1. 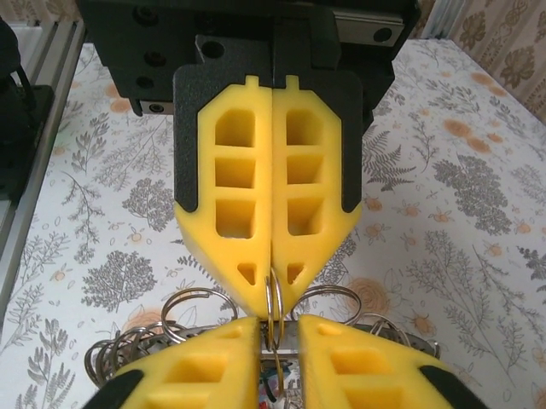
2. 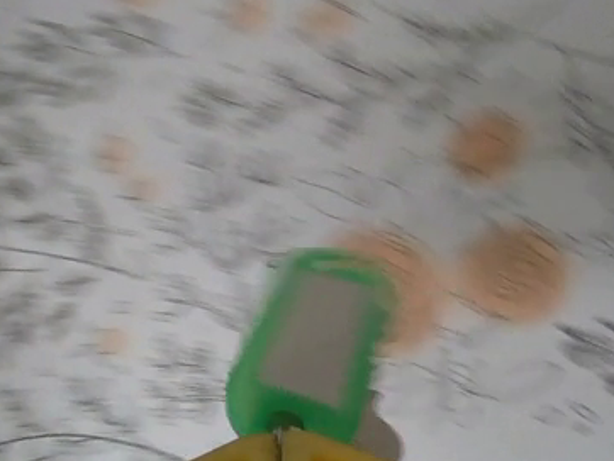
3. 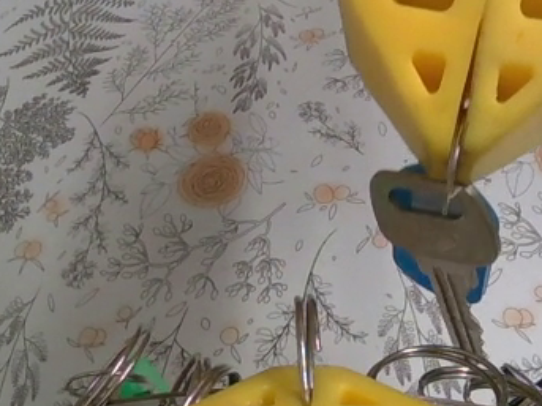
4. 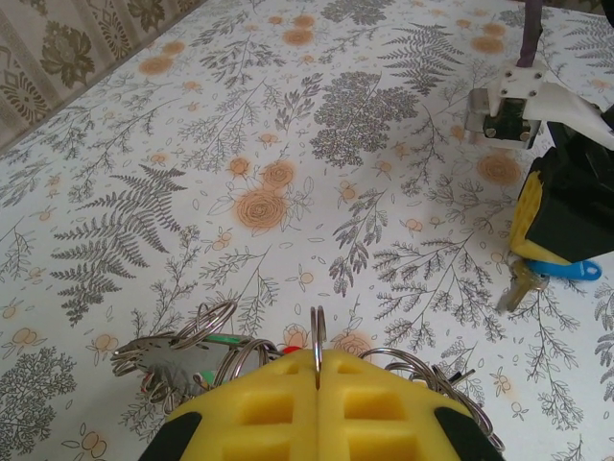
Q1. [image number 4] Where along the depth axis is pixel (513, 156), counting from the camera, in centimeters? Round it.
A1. About 35 cm

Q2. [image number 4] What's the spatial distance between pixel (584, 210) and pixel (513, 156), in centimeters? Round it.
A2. About 14 cm

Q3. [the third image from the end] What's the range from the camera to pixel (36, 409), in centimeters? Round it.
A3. About 24 cm

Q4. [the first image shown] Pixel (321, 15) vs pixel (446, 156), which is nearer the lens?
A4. Pixel (321, 15)

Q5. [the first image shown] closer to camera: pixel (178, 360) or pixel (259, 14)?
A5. Pixel (178, 360)

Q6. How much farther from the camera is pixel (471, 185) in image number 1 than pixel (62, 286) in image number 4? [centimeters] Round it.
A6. 13 cm

